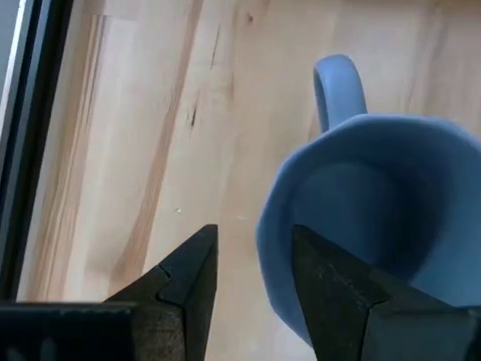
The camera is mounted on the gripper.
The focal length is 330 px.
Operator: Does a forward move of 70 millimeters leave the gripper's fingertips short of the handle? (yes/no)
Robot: No
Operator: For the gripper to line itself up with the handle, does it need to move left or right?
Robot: Right
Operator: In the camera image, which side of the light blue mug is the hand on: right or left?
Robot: Left
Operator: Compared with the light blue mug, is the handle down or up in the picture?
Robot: Up
